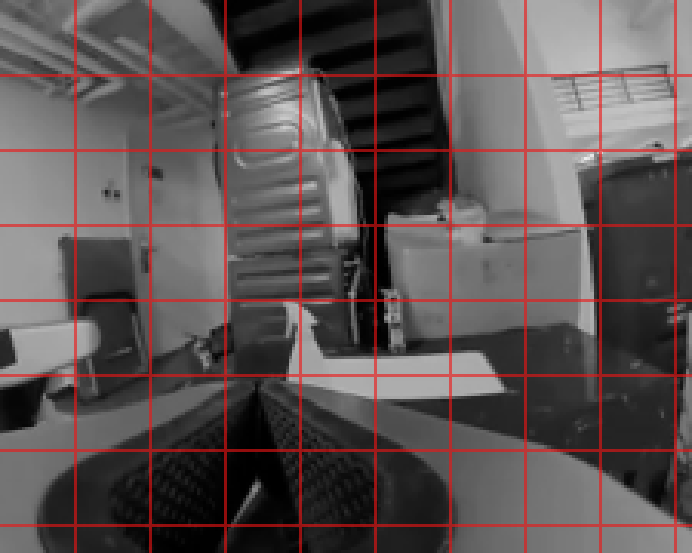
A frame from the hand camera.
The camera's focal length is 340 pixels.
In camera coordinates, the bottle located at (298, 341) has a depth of 0.62m.
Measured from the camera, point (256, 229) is 1.33m away.
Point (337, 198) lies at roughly 1.33m from the camera.
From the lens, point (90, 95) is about 1.72m away.
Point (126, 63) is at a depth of 1.56m.
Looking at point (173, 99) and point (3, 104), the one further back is point (173, 99).
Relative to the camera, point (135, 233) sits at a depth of 2.37m.
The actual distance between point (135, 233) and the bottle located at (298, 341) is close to 2.40m.
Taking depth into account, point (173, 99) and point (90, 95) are 0.83m apart.
